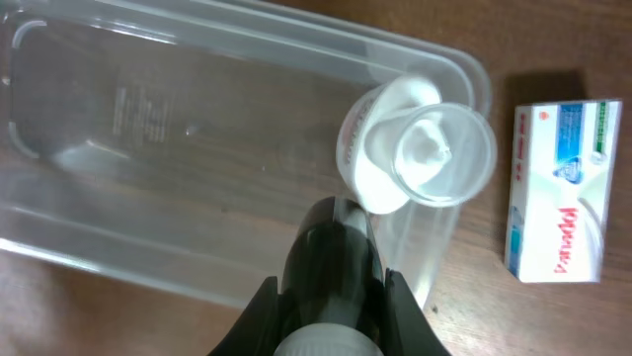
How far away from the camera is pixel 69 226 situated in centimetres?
26.0

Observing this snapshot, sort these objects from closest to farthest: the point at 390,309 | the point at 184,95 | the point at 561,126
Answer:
the point at 390,309 < the point at 561,126 < the point at 184,95

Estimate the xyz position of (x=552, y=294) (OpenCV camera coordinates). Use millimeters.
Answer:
(186, 91, 247)

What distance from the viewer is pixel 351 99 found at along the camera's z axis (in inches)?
9.05

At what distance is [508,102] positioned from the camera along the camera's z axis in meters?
0.224

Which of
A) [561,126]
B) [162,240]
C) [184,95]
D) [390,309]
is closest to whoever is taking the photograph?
[390,309]

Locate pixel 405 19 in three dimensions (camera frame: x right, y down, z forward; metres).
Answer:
(0.063, -0.108, 0.219)

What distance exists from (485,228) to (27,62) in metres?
0.366

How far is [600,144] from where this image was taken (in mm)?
199

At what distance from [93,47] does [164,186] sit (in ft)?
0.371

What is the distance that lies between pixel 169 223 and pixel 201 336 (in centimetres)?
10.2

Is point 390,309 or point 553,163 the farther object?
point 553,163

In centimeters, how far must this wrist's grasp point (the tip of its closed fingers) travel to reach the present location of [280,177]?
15.4

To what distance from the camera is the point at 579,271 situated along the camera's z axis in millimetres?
217

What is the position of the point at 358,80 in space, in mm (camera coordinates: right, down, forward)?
(32, -68, 227)

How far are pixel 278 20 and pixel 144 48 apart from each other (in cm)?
10.1

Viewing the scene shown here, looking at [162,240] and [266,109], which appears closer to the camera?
[266,109]

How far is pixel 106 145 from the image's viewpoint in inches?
9.68

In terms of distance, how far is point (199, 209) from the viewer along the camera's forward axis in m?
0.251

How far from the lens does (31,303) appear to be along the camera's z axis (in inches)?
10.80

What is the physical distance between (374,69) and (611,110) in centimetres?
14.8

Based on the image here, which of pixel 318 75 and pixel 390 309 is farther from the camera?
pixel 318 75

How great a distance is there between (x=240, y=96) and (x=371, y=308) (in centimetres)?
19.2

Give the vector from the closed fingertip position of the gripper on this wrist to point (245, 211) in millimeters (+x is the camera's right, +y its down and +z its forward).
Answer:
(-52, -8, 154)

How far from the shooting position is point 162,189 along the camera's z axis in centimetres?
24.9

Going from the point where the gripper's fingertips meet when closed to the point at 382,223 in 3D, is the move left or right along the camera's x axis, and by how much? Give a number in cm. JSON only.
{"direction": "right", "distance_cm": 5.3}

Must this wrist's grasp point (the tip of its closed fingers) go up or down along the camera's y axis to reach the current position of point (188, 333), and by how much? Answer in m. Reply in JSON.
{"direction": "down", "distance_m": 0.099}
